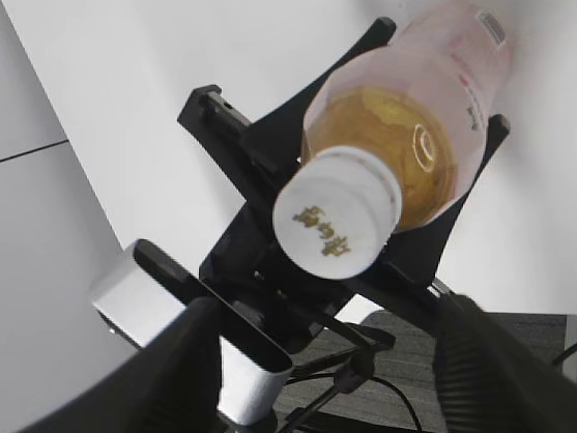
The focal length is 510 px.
From the lens, the bottle is about 0.168 meters away.
The width across the white cap works out to 0.039 meters.
In camera coordinates, the white cap has a depth of 0.139 meters.
